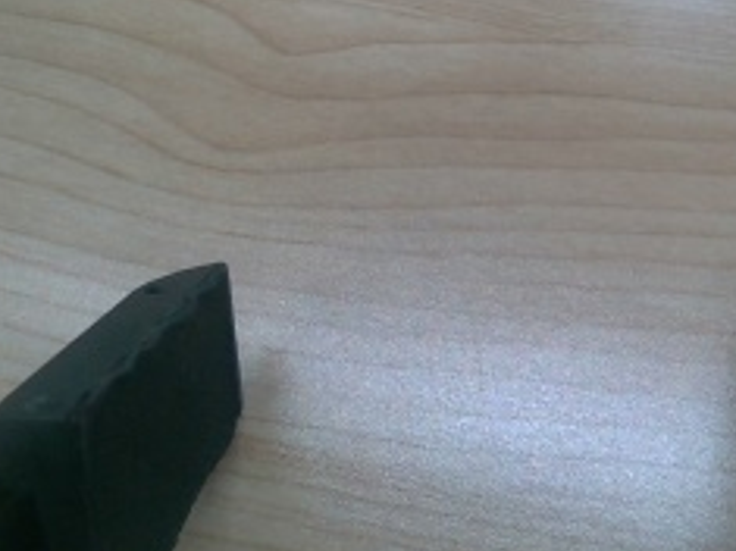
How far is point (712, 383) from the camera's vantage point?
0.101m

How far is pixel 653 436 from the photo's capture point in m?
0.099

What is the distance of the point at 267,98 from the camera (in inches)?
5.32

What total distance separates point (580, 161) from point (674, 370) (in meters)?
0.042

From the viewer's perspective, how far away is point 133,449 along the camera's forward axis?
0.070 meters

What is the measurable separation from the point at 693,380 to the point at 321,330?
0.060 metres

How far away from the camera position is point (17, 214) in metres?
0.129

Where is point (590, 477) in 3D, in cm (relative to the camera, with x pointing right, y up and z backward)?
(3.3, -3.0, -9.8)

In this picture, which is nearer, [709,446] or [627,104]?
[709,446]

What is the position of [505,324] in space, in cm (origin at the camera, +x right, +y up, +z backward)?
(2.3, -0.8, -10.9)

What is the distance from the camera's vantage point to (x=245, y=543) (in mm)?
100

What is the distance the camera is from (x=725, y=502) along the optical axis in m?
0.094

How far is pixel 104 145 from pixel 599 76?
95 millimetres

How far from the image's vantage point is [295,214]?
12.3 centimetres

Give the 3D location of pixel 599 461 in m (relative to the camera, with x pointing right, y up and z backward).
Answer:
(0.035, -0.028, -0.099)

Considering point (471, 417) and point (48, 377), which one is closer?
point (48, 377)

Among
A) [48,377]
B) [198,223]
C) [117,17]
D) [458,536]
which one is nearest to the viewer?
[48,377]

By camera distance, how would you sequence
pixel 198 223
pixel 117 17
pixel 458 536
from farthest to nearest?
1. pixel 117 17
2. pixel 198 223
3. pixel 458 536

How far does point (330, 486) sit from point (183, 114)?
76 mm

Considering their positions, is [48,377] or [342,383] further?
[342,383]

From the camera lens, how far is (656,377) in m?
0.103

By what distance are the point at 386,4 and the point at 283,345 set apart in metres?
0.077
